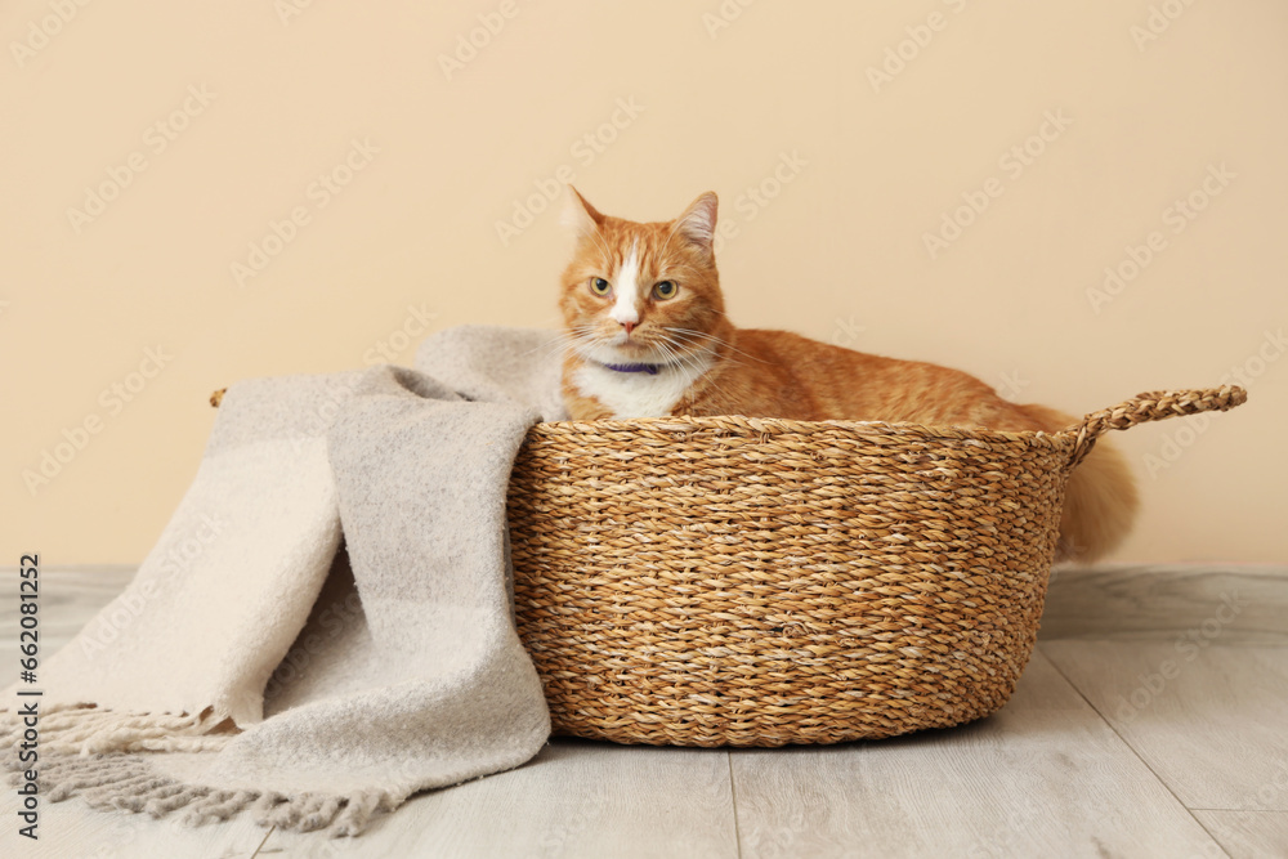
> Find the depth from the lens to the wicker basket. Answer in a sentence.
From where the picture was taken, the wicker basket is about 86.9 centimetres away.
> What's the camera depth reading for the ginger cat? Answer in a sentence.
The camera sees the ginger cat at a depth of 103.2 centimetres.
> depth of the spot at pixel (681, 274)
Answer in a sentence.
The image puts the spot at pixel (681, 274) at a depth of 100.3 centimetres.
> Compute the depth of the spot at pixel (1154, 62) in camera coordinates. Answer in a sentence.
The range from the camera to the spot at pixel (1154, 62) is 121.3 centimetres.
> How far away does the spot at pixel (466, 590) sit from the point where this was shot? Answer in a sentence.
Along the camera's viewing axis, the spot at pixel (466, 590) is 87.0 centimetres out.
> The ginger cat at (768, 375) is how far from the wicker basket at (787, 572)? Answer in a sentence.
The ginger cat at (768, 375) lies at a distance from the wicker basket at (787, 572) of about 20.5 centimetres.
